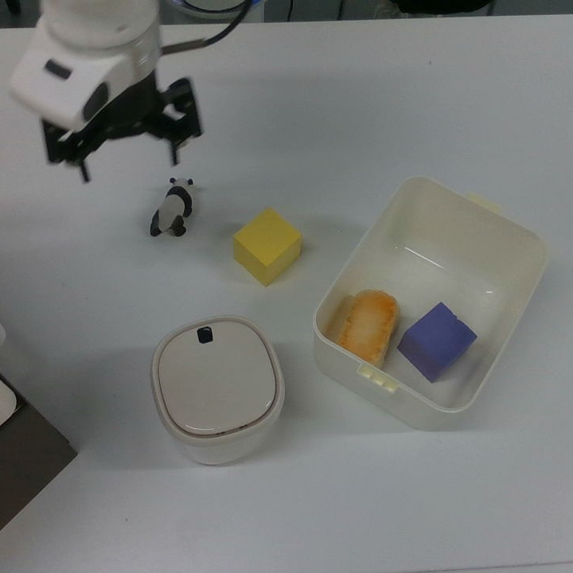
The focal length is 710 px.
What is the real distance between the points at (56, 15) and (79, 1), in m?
0.04
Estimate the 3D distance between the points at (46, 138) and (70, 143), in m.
0.04
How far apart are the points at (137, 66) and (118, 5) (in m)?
0.07
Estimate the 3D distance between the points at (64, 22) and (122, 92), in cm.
8.3
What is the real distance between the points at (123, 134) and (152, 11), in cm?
16.1
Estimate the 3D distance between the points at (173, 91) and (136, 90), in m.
0.07
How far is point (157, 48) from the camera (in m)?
0.57
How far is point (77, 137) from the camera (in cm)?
67.3
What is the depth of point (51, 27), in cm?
51.8
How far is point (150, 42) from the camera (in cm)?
54.9
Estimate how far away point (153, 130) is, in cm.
66.8
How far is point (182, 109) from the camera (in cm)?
65.9
